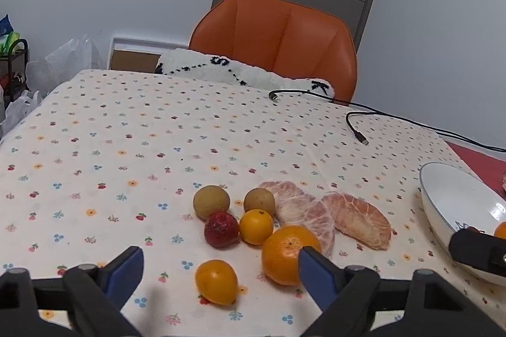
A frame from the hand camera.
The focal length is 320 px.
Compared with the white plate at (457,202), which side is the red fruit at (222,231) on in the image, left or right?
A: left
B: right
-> A: left
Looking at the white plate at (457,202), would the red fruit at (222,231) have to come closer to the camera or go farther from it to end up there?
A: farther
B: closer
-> A: farther
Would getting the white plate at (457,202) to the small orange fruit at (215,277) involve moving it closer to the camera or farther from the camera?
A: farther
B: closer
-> B: closer
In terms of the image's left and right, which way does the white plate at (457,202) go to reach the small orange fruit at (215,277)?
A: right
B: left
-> B: left
